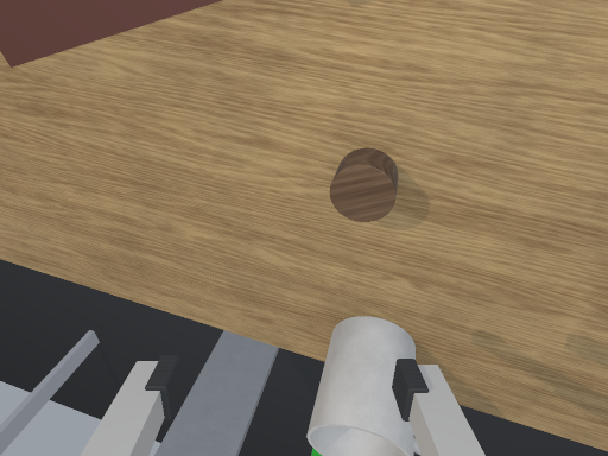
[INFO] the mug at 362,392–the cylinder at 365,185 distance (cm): 17.0
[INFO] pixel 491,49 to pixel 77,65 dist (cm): 28.4
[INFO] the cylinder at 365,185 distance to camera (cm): 21.5
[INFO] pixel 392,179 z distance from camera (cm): 21.0
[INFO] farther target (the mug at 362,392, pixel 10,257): pixel 10,257
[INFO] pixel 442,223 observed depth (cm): 24.7
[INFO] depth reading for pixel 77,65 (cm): 25.3
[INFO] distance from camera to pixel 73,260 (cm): 42.2
